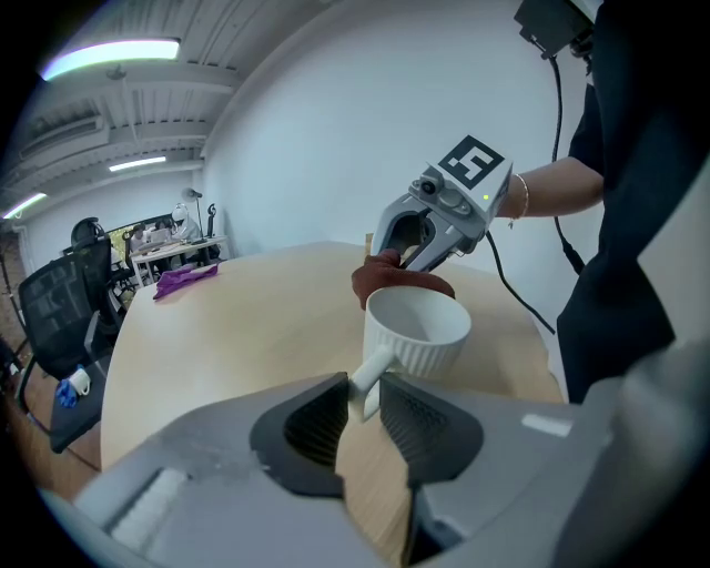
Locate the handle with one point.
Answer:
[371, 375]

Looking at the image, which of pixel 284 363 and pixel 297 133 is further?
pixel 297 133

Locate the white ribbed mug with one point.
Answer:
[419,327]

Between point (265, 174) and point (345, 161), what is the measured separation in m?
0.926

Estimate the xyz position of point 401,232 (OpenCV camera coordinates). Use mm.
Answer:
(58, -71, 212)

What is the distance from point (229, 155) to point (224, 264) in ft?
7.610

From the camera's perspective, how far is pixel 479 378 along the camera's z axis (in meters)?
0.168

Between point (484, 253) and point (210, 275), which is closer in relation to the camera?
point (210, 275)

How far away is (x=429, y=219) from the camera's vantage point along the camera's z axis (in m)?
0.177

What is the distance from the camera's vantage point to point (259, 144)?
3.825 feet

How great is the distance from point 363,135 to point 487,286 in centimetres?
87.7

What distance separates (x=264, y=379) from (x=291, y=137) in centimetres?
146.3

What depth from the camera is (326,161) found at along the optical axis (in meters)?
0.842

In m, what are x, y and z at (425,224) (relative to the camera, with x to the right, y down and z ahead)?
(0.081, -0.073, 0.185)

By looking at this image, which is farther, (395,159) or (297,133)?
(297,133)

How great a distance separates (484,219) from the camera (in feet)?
0.470

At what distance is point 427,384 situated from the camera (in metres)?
0.078

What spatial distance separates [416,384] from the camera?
79 mm

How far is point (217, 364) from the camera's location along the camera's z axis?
0.167 m
